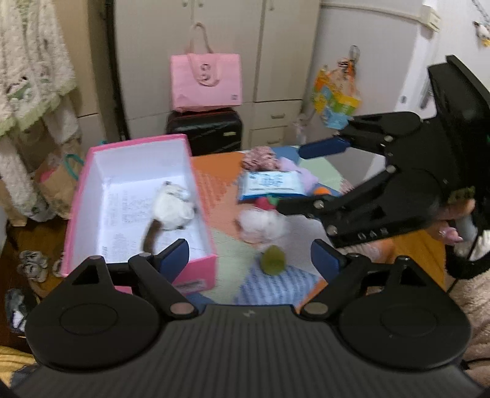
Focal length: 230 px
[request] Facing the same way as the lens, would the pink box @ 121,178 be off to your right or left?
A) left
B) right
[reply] A
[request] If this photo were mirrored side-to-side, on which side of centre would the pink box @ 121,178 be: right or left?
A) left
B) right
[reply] B
